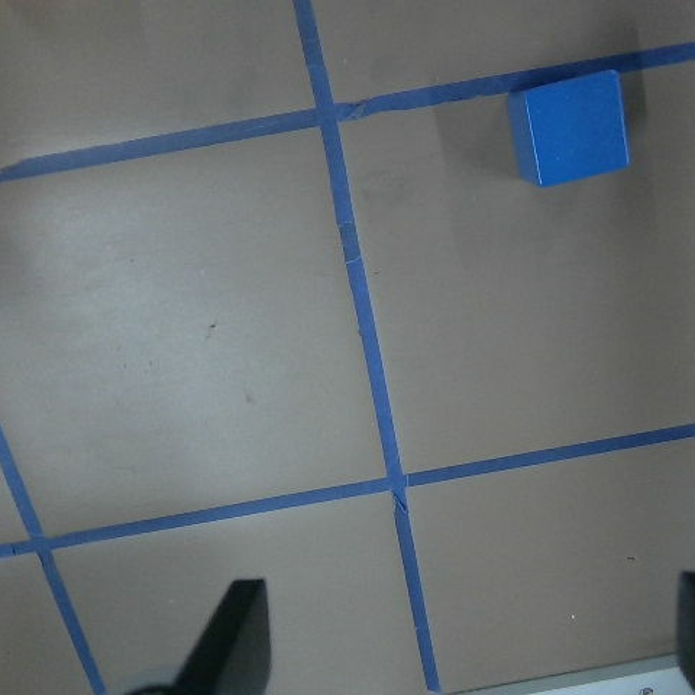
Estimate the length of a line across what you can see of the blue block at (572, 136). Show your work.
Actual span ≈ 4.9 cm
Opposite edges: (560, 83), (581, 177)
Apparent span = √((581 − 560)² + (177 − 83)²) = 96 px
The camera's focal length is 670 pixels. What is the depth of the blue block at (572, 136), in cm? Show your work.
Depth = focal length × actual span / apparent span = 670 × 4.9 / 96 = 34.2 cm
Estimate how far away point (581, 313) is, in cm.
43.0
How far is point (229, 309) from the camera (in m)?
0.414
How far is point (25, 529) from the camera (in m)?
0.453
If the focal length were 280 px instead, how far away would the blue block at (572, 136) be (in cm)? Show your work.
Depth = focal length × actual span / apparent span = 280 × 4.9 / 96 = 14.3 cm
